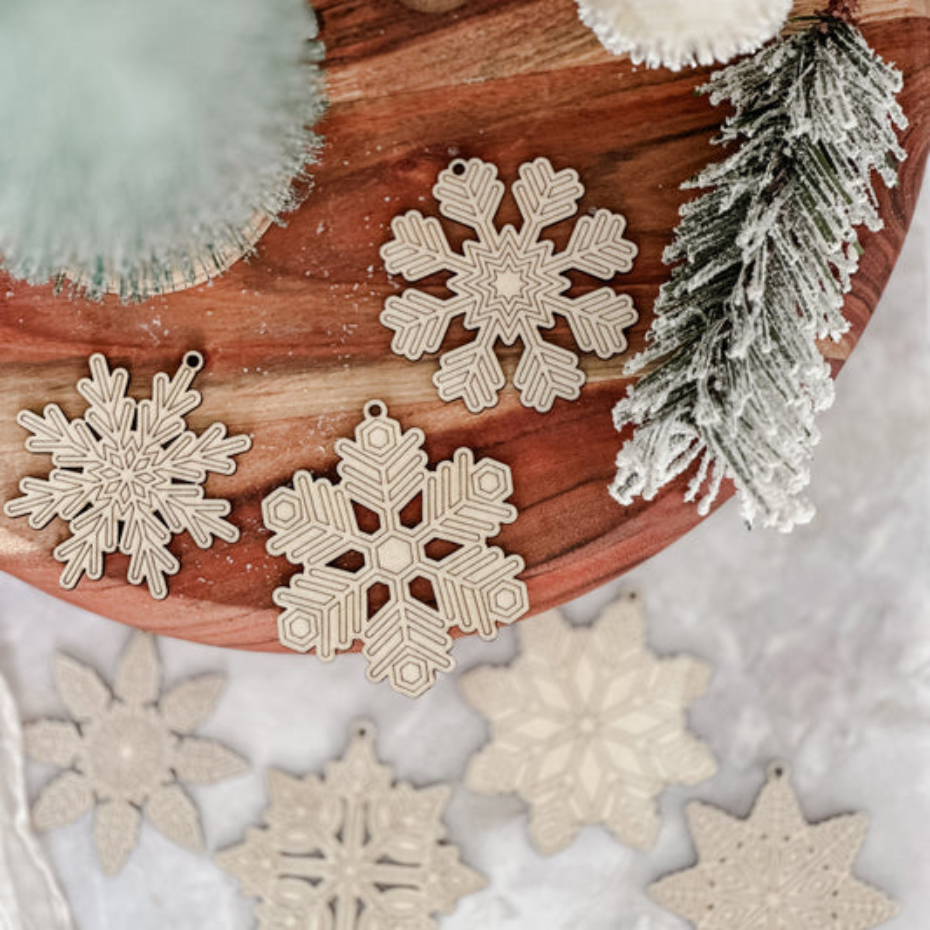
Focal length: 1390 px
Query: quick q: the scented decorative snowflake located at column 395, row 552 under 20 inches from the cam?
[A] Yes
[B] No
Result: A
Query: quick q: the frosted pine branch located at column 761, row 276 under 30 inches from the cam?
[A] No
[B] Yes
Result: B
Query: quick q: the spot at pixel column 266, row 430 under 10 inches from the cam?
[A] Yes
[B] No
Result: B
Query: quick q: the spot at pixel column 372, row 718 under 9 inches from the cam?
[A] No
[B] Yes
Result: A
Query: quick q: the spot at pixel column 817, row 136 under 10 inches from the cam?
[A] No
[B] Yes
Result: A
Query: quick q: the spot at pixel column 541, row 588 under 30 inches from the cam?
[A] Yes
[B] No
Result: A
